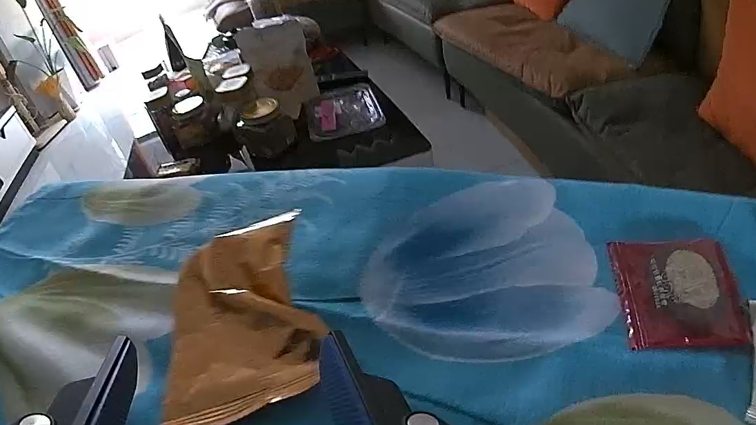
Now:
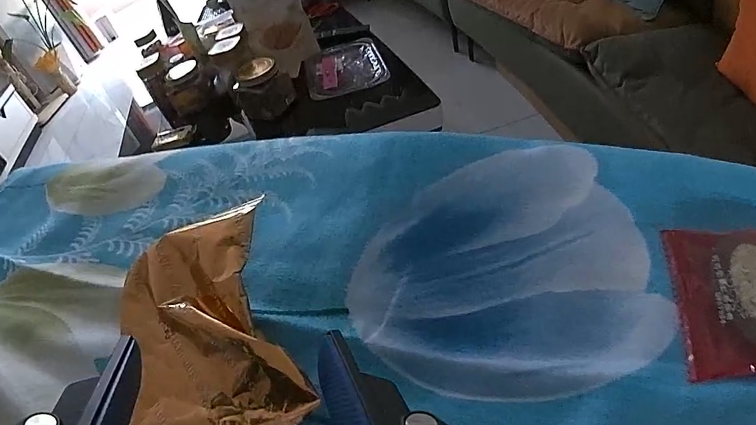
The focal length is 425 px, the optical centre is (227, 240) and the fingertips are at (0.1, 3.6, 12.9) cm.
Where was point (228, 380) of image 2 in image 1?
[272, 345]
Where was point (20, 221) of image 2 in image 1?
[57, 228]
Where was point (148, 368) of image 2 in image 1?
[201, 341]
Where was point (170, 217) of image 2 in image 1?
[207, 229]
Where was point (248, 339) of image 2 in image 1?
[292, 312]
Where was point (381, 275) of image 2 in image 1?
[386, 273]
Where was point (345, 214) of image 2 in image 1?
[358, 228]
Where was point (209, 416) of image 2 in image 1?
[254, 375]
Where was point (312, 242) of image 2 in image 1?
[332, 248]
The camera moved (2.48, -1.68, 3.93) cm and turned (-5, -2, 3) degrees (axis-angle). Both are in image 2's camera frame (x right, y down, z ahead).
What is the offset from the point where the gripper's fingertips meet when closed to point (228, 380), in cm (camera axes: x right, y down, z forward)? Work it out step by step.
Same point in image 1: (272, 345)
Lens distortion: small
Corrected for the turn = (272, 345) rotated by (5, 2, -3) degrees = (291, 304)
Shift in y = 304 - 380 = -76 px
Pixels from centre = 304 - 240 = 64 px
Depth = (focal length * move down - pixels from centre * move ahead) / shift = (425 * (-1.68) - 64 * 3.93) / (-76) = (-714 - 251.52) / (-76) = -965.52 / (-76) = 12.7 cm
Right of the camera = (x - centre x) * depth / focal length = (228 - 227) * 12.7 / 425 = 0.0 cm
Down from the camera = (y - centre y) * depth / focal length = (380 - 240) * 12.7 / 425 = 4.2 cm
From the fingertips = (right, down, depth) - fingertips = (0.0, 4.2, 12.7) - (0.1, 3.6, 12.9) = (-0.1, 0.6, -0.2) cm
Between the fingers? yes
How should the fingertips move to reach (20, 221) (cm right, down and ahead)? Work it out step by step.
Same point in image 1: (57, 228)
Lens distortion: too large to triangulate
Estimated depth ~ 27.7 cm
Right of the camera ~ -14.7 cm
Down from the camera ~ -1.4 cm
From the fingertips = (right, down, depth) - fingertips = (-14.7, -1.4, 27.7) - (0.1, 3.6, 12.9) = (-14.8, -5.0, 14.8) cm
Between the fingers? no
